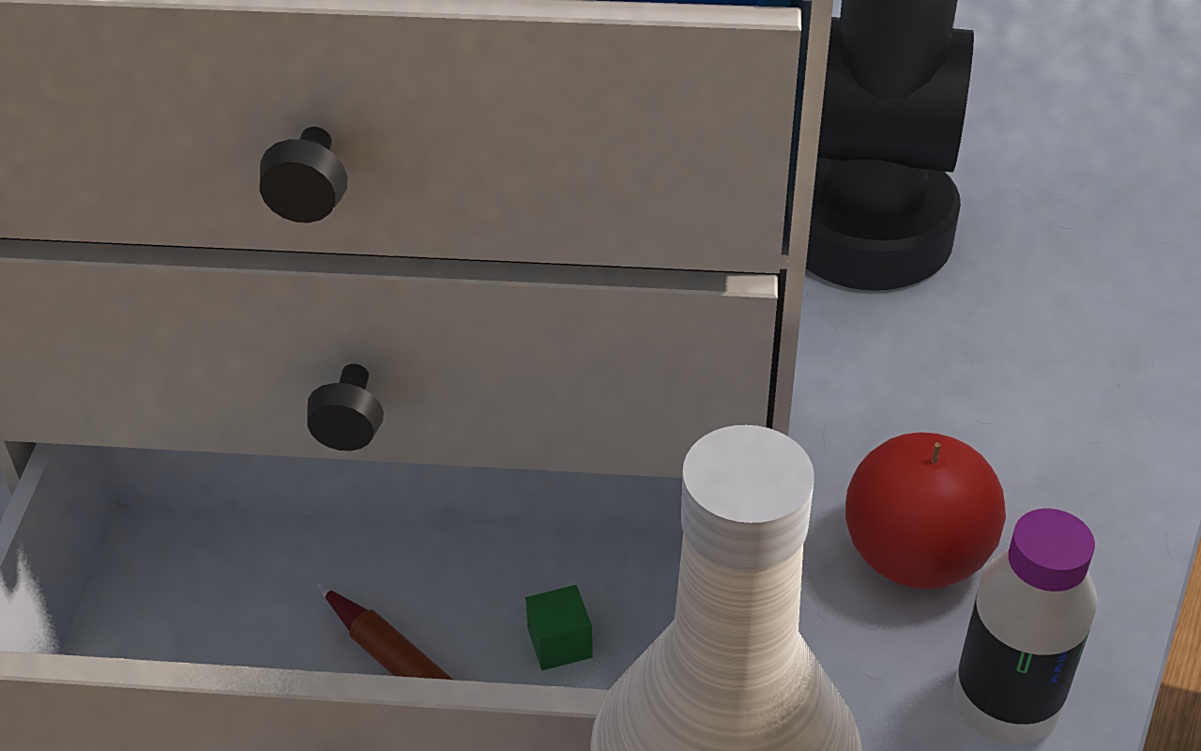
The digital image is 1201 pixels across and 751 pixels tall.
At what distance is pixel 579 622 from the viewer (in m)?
0.666

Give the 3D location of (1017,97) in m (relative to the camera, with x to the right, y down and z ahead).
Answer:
(0.259, -0.173, 0.987)

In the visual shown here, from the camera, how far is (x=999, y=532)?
27.18 inches

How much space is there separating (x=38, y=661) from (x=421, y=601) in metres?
0.182

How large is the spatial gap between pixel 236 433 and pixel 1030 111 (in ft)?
1.877

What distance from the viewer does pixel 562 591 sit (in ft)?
2.224

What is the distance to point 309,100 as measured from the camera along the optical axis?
0.503 m

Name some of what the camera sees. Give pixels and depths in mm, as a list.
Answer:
- cube (559, 627): 664 mm

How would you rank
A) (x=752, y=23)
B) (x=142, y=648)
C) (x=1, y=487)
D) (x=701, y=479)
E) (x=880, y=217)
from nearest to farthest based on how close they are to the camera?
(x=701, y=479), (x=752, y=23), (x=142, y=648), (x=1, y=487), (x=880, y=217)

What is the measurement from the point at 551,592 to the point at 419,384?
0.134 meters

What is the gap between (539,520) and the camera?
729 millimetres

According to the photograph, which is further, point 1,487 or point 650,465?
point 1,487

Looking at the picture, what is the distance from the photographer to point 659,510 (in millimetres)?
717

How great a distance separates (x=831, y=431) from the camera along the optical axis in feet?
2.581

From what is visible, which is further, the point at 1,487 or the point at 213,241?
the point at 1,487

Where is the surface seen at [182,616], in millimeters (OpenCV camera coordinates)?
(-184, 106, 699)

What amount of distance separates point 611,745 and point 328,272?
0.208 metres

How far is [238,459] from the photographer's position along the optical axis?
2.350ft
